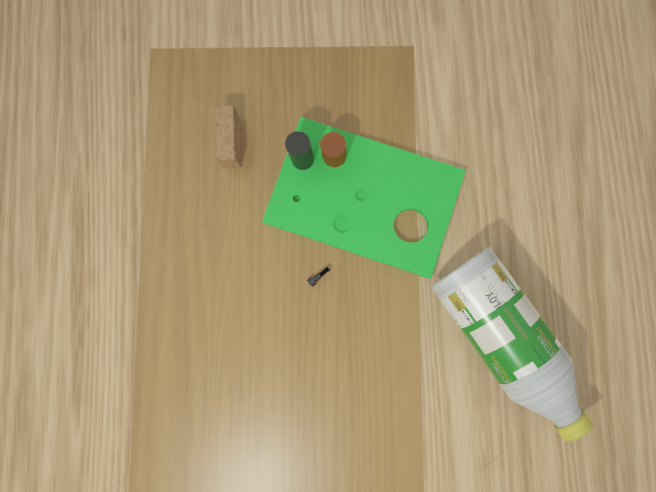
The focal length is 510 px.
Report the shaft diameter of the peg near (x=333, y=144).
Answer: 1.0 inches.
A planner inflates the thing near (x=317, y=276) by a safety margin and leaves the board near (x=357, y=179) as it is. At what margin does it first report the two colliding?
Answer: 0.8 inches.
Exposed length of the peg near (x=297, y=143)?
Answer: 1.8 inches.
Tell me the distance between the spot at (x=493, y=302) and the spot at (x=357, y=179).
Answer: 7.1 inches.
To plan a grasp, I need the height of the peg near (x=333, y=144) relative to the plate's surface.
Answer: 1.3 inches.
